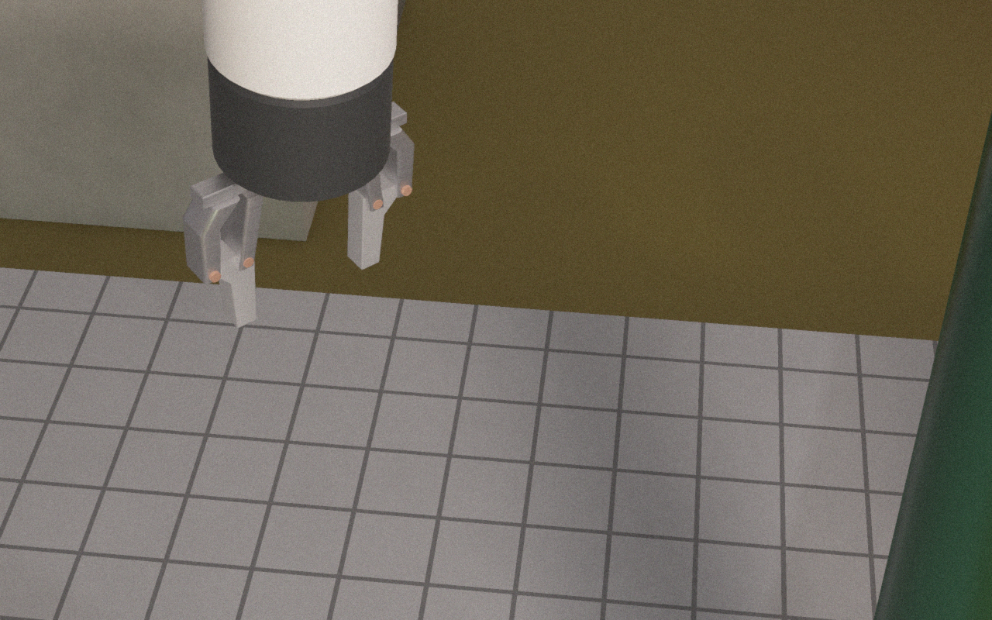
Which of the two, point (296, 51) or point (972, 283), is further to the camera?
point (296, 51)

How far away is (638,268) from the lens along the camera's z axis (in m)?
2.011

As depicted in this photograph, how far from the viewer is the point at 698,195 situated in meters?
2.112

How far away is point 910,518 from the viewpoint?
0.401 metres

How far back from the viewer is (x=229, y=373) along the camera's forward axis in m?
0.951

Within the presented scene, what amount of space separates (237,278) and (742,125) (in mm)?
1599

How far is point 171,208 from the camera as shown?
202.7 cm

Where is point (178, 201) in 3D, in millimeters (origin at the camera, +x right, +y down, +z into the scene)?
(-366, -125, 2019)

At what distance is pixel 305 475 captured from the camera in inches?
35.27

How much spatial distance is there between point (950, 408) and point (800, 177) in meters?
1.801

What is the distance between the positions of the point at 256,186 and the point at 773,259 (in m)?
1.432

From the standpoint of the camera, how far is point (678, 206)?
6.877ft

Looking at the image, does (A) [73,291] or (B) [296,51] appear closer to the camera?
(B) [296,51]

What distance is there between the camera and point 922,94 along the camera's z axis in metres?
2.272

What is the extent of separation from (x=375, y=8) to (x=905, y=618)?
299mm

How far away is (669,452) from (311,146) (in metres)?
0.343

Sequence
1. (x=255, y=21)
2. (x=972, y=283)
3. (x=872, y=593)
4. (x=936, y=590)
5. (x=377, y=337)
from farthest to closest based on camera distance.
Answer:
(x=377, y=337)
(x=872, y=593)
(x=255, y=21)
(x=936, y=590)
(x=972, y=283)

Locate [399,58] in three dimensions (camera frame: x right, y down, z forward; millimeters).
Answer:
(-128, -334, 2328)

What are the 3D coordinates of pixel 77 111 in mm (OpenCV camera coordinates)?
(-466, -221, 1947)

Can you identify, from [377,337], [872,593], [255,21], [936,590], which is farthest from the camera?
[377,337]

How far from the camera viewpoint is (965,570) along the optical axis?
0.388m

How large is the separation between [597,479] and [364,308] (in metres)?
0.182
